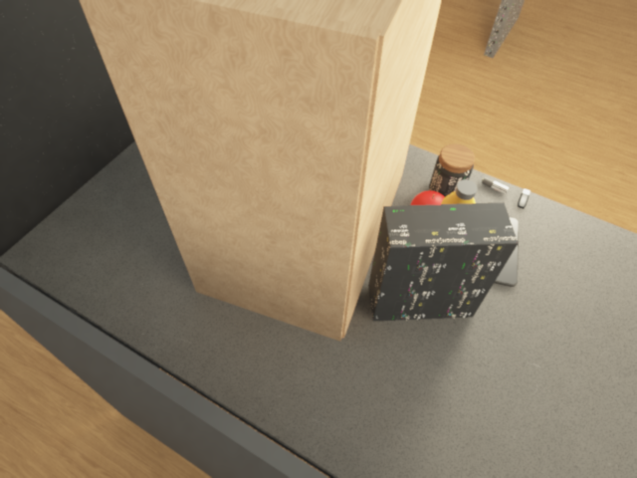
From the lens, pixel column 224, row 134 is about 47 cm away.
The camera sees pixel column 134, row 118 at a depth of 50 cm.
Of the two, the box located at column 438, row 259 and pixel column 292, row 147, the farther is the box located at column 438, row 259.
Between the jar located at column 451, row 168 and pixel column 324, row 3, the lens is nearest to pixel column 324, row 3.
Straight-line distance, the box located at column 438, row 259 to the jar located at column 451, row 168: 28 cm.
